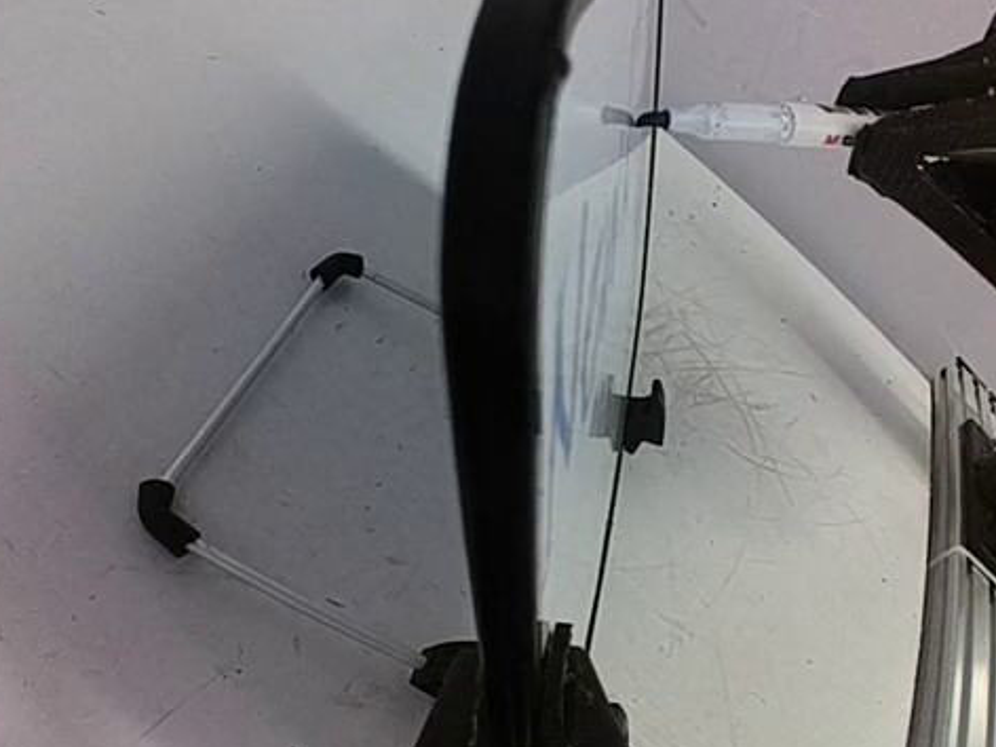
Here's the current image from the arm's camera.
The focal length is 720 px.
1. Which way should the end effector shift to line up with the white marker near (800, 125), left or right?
right
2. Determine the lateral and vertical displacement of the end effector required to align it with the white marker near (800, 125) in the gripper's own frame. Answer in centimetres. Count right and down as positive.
(6, -6)
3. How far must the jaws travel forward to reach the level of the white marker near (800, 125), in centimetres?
9
